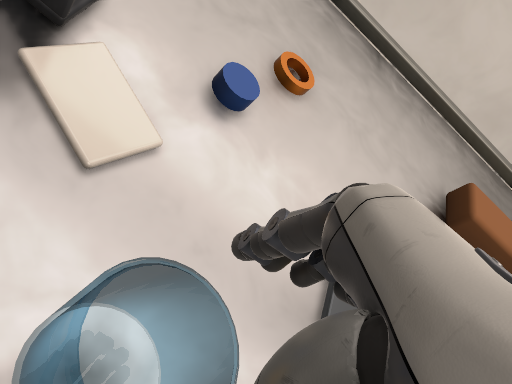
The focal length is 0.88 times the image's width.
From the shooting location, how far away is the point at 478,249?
106 mm

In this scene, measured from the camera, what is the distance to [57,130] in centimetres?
31.8

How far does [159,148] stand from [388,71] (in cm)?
48.1

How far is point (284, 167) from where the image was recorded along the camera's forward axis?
455 millimetres

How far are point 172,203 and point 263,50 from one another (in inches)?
10.02

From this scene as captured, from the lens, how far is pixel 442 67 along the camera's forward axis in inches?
104.62

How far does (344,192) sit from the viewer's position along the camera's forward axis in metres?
0.14

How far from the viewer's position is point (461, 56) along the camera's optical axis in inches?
101.68

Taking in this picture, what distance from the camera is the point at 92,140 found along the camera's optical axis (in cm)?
32.2

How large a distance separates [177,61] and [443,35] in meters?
2.50

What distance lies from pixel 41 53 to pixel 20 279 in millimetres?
165

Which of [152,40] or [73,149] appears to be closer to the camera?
[73,149]

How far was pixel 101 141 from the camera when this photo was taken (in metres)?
0.33

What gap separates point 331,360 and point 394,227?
1.44 inches

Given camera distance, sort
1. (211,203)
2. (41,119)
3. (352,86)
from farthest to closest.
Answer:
(352,86)
(211,203)
(41,119)

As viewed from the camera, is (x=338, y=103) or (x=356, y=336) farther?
(x=338, y=103)

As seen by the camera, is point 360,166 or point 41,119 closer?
point 41,119

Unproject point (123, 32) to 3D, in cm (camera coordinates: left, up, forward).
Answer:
(11.6, 14.0, 39.9)

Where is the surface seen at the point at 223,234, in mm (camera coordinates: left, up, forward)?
(26, -34, 369)

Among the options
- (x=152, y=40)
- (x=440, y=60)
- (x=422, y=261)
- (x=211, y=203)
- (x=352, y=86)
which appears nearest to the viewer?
(x=422, y=261)

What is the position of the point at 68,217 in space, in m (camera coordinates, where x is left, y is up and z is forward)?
(0.122, -0.017, 0.296)

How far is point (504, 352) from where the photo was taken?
0.234 ft

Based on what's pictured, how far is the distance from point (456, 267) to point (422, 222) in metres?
0.02
